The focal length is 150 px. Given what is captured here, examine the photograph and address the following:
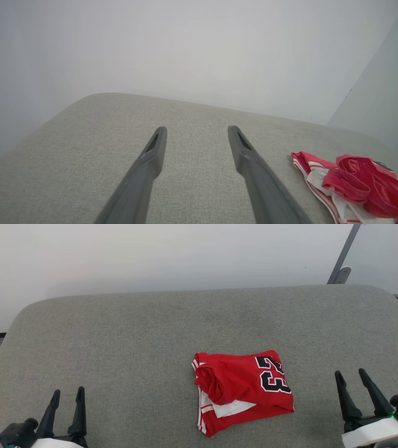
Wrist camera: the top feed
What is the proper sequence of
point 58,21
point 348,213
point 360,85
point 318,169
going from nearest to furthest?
point 348,213, point 318,169, point 58,21, point 360,85

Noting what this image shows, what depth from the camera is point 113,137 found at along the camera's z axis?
0.279 metres

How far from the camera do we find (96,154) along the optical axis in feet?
0.797

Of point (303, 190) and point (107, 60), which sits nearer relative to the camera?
point (303, 190)

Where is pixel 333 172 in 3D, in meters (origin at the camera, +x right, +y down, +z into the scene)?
(0.203, 0.101, 0.221)

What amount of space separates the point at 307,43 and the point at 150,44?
576mm

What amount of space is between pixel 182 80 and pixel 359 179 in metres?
0.524

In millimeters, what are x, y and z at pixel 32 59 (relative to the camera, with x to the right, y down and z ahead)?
(-582, -162, 498)

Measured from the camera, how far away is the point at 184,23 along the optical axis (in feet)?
1.632

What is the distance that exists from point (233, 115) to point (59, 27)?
0.606 metres

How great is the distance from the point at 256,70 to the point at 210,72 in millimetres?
182

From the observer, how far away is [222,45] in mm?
541

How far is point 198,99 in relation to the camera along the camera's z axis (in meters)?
0.630

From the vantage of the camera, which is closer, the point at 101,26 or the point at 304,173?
the point at 304,173

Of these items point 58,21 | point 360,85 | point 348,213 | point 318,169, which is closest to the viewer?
point 348,213

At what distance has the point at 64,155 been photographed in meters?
0.234

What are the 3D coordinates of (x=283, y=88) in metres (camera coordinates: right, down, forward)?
(0.355, -0.075, 0.643)

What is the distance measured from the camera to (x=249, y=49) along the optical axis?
1.826ft

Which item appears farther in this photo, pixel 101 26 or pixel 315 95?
pixel 315 95

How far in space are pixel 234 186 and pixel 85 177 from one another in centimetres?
21.5

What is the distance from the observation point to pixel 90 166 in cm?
22.3

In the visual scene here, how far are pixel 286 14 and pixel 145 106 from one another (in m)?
0.549

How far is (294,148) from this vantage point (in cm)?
30.6
